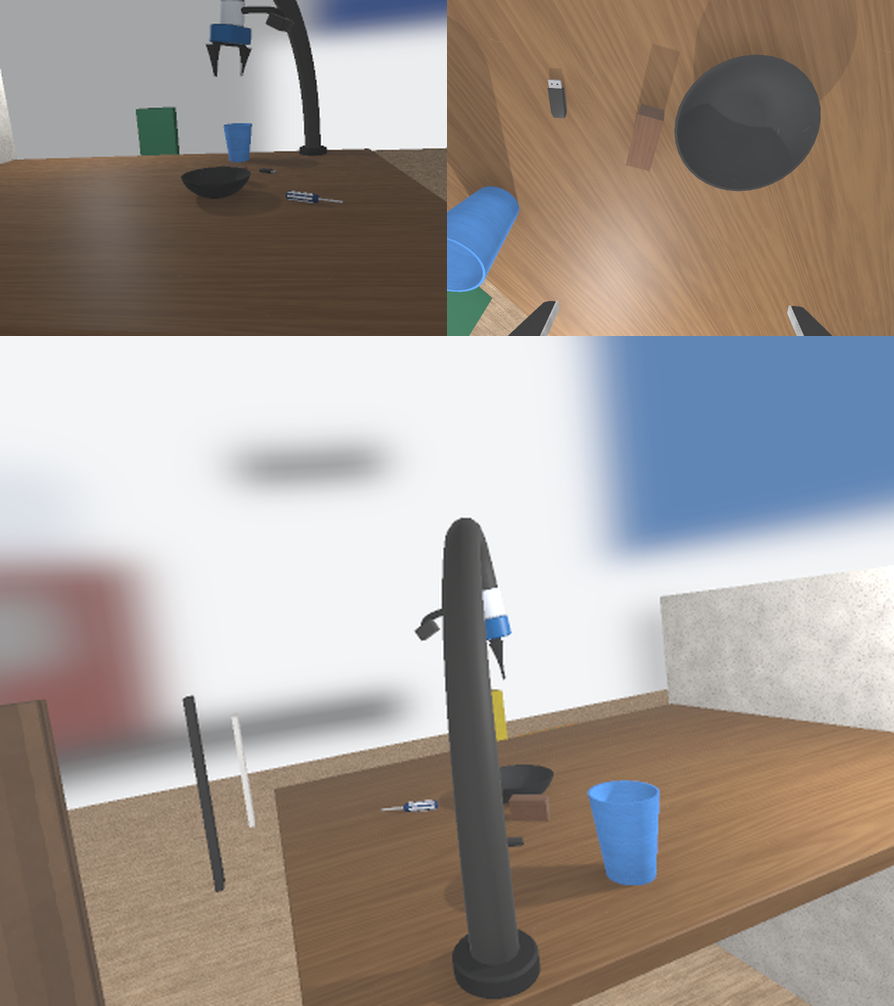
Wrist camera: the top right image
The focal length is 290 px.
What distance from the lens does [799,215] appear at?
429 mm

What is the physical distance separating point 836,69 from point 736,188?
17.3 centimetres

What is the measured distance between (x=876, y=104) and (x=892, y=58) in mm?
52

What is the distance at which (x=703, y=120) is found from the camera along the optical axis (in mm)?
354

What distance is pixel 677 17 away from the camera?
1.002 ft

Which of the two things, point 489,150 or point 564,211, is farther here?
point 564,211

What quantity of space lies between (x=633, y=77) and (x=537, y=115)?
0.13 metres

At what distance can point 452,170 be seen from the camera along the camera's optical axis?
0.40 metres

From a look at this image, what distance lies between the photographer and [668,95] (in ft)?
1.13

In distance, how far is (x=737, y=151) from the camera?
37.3cm

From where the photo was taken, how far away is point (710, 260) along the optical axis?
0.47m

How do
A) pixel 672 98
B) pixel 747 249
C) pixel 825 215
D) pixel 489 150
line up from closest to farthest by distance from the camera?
pixel 672 98
pixel 489 150
pixel 825 215
pixel 747 249

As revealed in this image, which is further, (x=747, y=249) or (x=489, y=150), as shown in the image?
(x=747, y=249)

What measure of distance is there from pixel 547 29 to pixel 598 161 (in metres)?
0.16

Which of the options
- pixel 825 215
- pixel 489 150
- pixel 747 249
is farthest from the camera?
pixel 747 249

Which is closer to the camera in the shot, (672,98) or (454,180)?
(672,98)

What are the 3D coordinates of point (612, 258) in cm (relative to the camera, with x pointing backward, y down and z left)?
(-47.5, 14.5, 9.5)

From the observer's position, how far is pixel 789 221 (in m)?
0.43

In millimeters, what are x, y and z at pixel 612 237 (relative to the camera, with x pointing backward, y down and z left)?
(-453, 107, 89)

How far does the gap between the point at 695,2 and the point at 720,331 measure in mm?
560

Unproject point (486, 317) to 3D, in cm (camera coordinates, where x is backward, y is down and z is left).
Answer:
(-188.1, 96.3, 118.6)

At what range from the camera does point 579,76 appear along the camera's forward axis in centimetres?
33.5

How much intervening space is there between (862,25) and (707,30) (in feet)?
0.53
